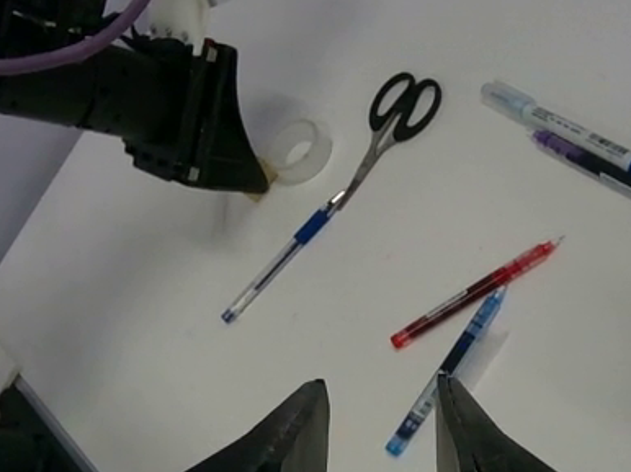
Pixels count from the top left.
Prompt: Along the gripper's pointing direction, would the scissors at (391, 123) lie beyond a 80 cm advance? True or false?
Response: false

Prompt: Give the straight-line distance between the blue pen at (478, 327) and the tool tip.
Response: It's 238 mm.

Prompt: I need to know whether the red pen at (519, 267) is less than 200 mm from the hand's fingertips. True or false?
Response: false

